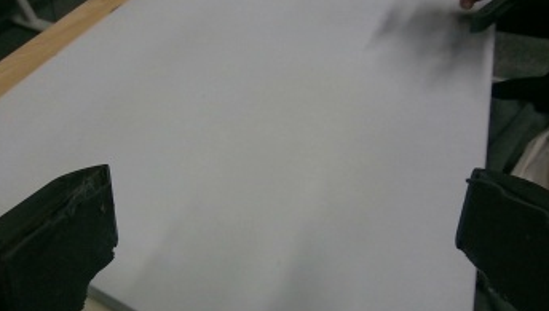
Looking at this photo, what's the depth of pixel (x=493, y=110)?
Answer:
426 mm
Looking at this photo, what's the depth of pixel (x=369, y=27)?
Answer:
459 mm
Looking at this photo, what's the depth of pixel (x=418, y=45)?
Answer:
434 mm
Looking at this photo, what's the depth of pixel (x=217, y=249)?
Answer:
262 mm
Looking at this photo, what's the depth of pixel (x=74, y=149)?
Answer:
325 mm
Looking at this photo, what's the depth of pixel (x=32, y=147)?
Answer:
326 mm
